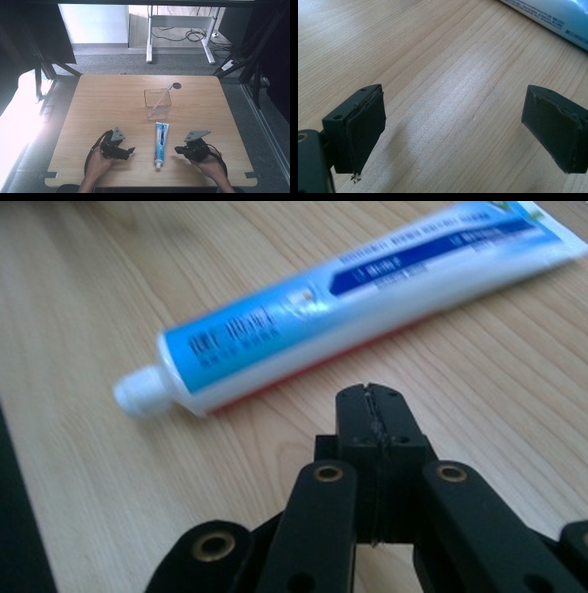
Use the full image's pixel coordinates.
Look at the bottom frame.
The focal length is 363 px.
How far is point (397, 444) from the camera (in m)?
0.076
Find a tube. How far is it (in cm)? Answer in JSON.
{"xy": [341, 301], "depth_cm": 14.0}
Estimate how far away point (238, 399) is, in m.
0.147
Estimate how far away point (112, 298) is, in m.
0.195
